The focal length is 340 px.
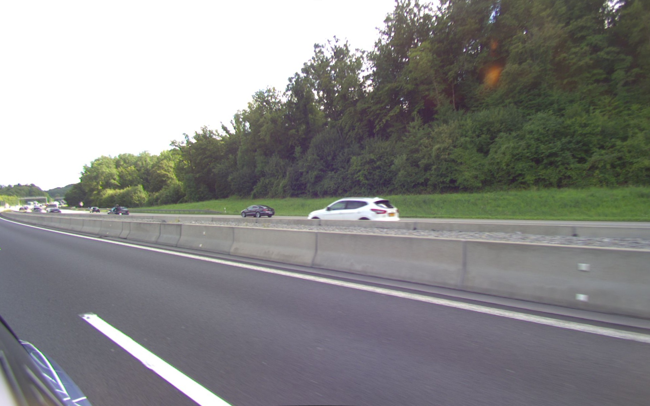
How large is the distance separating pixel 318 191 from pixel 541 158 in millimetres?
31118

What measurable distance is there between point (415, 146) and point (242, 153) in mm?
44423

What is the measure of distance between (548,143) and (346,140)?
33733 millimetres

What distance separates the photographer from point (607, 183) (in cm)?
3232

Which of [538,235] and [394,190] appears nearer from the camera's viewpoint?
[538,235]

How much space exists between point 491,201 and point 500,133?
38.2 ft

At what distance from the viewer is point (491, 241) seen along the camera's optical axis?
648cm

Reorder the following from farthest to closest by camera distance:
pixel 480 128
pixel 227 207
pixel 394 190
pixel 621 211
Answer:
pixel 227 207 → pixel 394 190 → pixel 480 128 → pixel 621 211

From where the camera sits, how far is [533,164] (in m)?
36.2

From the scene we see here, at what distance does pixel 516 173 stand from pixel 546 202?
953 cm

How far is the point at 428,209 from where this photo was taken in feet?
39.2

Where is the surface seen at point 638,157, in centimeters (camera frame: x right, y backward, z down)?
(2949, -3123, -398)

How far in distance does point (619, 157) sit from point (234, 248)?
1525 inches

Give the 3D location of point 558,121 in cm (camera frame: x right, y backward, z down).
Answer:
(2589, -3665, -845)

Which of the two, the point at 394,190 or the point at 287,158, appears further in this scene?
the point at 287,158

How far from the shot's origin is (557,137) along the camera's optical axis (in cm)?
3856

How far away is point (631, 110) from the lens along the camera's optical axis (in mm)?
36420

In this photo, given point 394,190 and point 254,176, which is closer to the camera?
point 394,190

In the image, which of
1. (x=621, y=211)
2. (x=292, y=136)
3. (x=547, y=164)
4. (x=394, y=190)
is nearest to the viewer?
(x=621, y=211)

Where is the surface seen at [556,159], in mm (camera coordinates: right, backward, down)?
(24331, -34741, -4268)

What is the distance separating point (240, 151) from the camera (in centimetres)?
7822

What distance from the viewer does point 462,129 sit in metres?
42.1

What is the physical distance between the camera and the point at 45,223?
3131 centimetres
